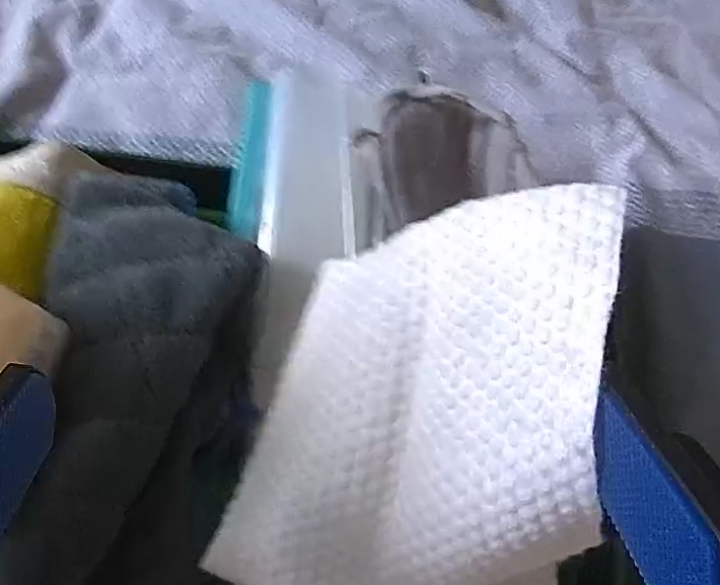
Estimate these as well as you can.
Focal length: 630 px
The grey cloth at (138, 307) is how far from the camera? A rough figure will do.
approx. 19 centimeters
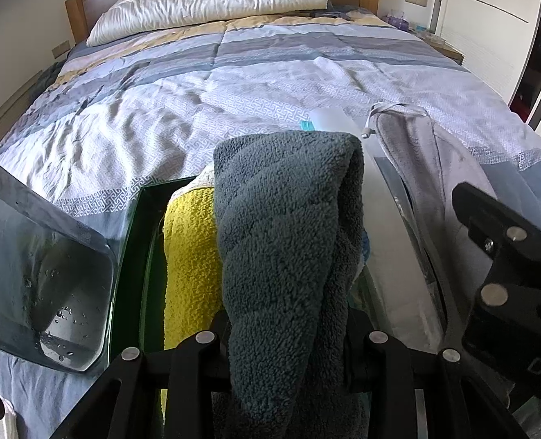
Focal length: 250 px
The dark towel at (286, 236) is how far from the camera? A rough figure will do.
approx. 8 centimeters
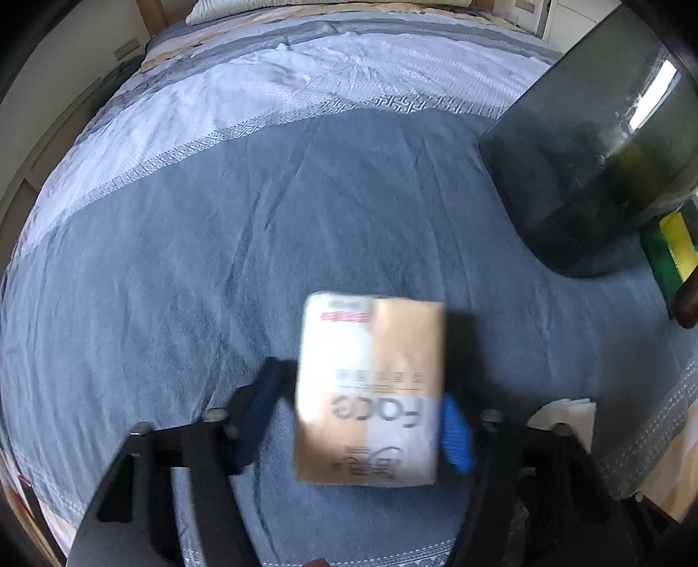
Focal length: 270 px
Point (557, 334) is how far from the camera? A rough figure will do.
approx. 10 centimeters
